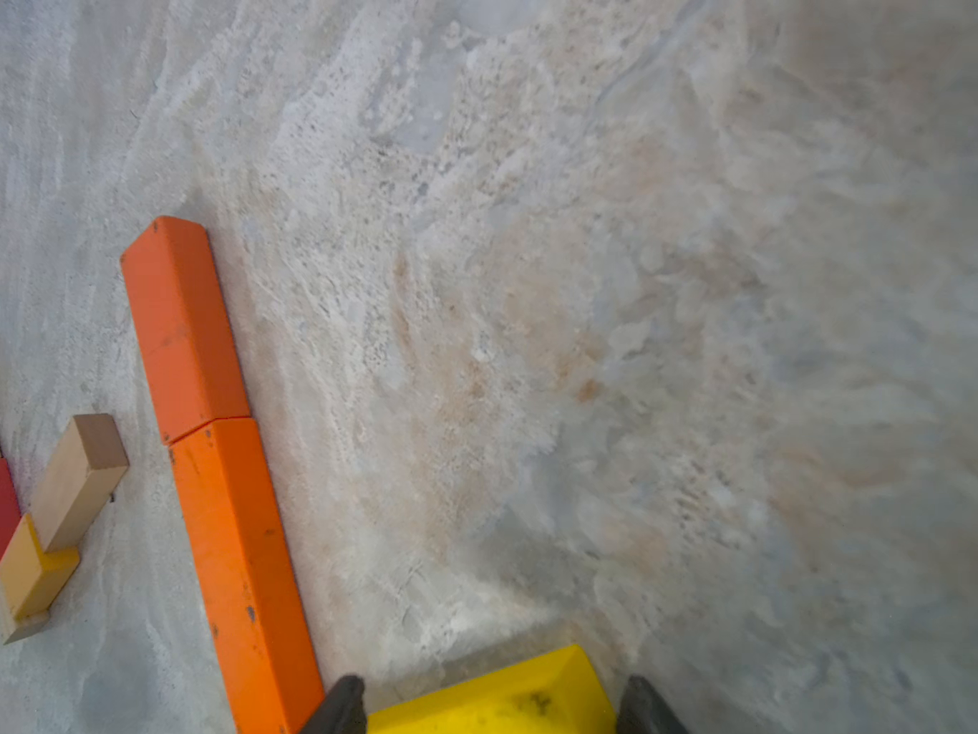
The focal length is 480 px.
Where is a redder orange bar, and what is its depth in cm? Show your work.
Pixel: (195, 380)
Edge pixels: (156, 219), (205, 423)
Span in the image = sqrt((205 - 156)^2 + (423 - 219)^2) = 210 px
True span ≈ 6.0 cm
Distance from the camera = focal length * true span / span in the image = 480 * 6.0 / 210 = 13.7 cm
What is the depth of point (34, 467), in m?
0.253
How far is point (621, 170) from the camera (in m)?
0.091
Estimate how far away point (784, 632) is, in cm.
8.4
